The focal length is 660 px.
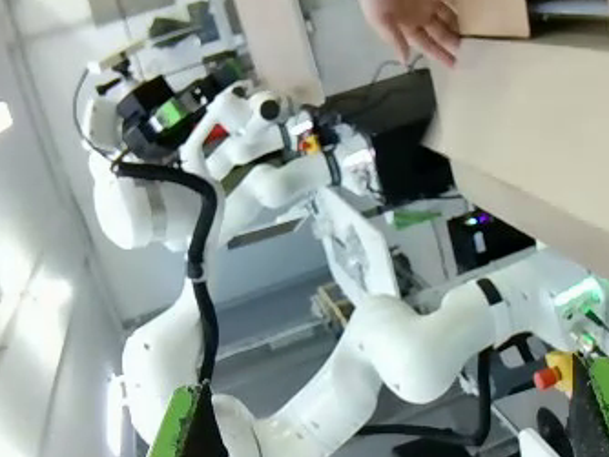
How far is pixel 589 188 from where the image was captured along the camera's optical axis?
0.538m

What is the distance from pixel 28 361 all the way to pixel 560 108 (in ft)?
11.935

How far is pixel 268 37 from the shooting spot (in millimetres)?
2313

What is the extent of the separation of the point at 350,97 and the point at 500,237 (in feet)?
2.644

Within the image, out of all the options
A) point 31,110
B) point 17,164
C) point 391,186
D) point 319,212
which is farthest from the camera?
point 31,110

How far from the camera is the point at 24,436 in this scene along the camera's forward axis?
3074 millimetres

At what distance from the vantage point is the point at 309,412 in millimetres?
1028

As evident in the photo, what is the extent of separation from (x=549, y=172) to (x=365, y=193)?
60.87 inches

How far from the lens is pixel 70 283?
509.5 cm

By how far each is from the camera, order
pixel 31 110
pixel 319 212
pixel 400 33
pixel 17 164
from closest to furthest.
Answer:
pixel 400 33, pixel 319 212, pixel 17 164, pixel 31 110

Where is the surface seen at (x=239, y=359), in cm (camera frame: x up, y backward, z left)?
(-113.7, -570.3, 57.2)

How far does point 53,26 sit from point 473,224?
16.254 feet

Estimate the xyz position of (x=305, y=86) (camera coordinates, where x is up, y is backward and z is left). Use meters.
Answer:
(0.443, -2.044, 0.001)

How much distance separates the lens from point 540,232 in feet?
2.849

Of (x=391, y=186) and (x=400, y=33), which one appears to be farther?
(x=391, y=186)

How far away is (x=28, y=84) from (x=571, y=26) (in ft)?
19.904

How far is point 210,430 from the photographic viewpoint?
140 mm

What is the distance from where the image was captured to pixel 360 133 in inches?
81.48

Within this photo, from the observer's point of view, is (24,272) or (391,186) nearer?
(391,186)

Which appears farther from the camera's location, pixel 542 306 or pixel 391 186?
pixel 391 186

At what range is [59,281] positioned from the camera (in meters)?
4.783

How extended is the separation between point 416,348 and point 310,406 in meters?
0.210

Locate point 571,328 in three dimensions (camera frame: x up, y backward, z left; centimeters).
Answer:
(-16.2, -100.4, -42.9)
